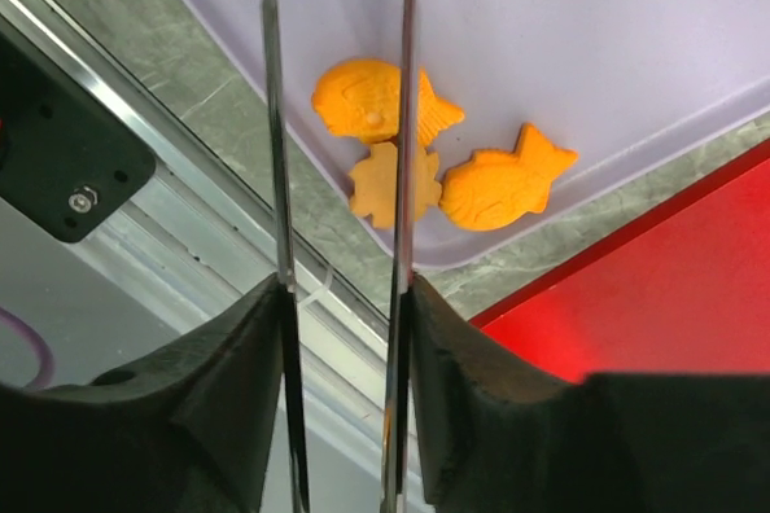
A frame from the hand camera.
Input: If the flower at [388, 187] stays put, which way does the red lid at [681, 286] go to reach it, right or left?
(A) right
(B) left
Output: B
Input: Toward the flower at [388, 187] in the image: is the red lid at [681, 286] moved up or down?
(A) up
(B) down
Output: A
